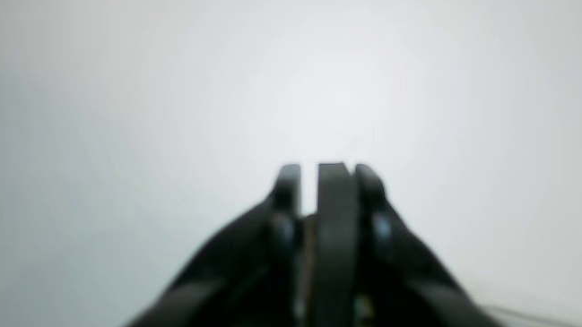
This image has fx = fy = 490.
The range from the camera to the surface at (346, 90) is 6.4 inches.
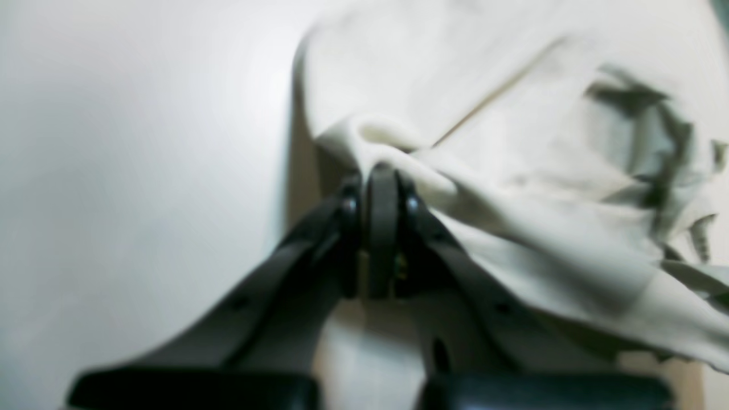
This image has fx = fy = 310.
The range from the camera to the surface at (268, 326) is 2.4 inches.
